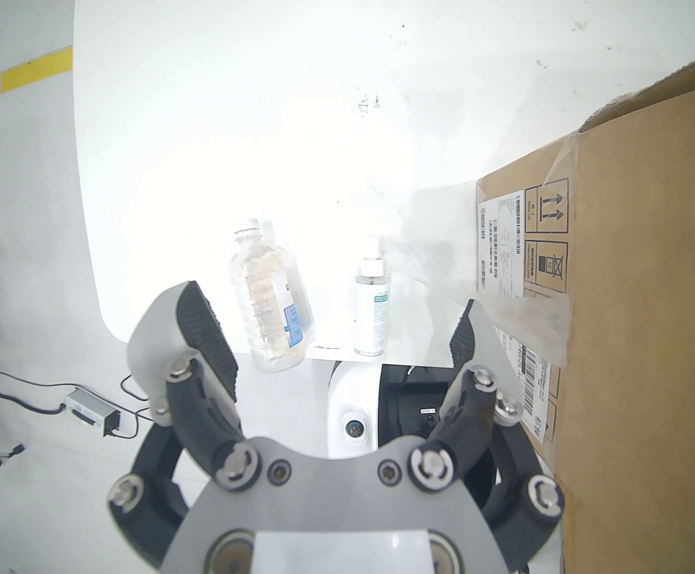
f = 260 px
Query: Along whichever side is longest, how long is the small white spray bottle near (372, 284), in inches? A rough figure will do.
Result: 6in
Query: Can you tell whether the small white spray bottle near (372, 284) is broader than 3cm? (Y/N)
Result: Y
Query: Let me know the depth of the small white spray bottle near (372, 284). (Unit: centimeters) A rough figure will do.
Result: 30cm
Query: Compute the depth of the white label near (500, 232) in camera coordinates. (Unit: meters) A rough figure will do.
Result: 0.23m
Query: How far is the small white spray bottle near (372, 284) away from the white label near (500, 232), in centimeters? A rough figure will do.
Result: 14cm
